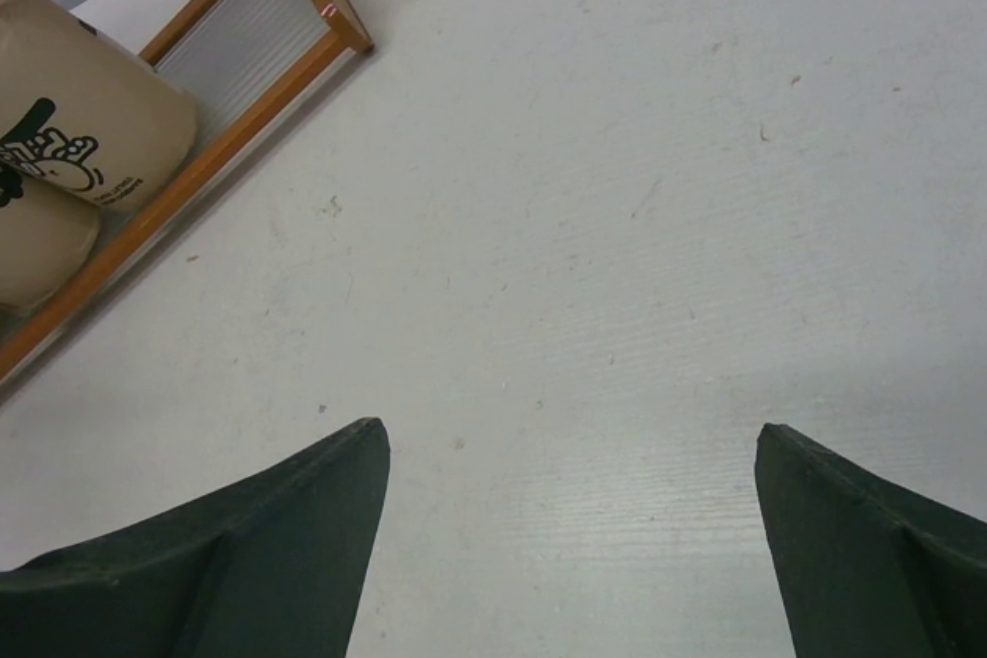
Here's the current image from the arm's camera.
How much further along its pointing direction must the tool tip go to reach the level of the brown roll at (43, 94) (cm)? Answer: 28.2 cm
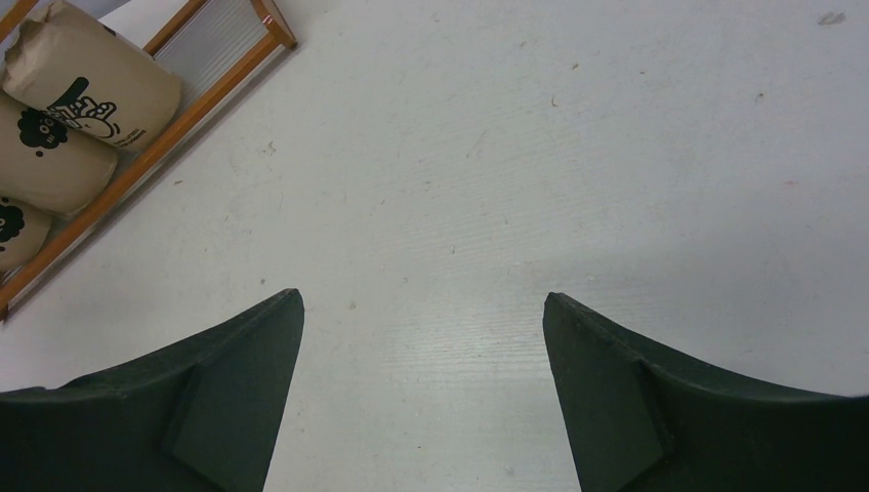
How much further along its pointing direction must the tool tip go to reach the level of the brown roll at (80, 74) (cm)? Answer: 28.3 cm
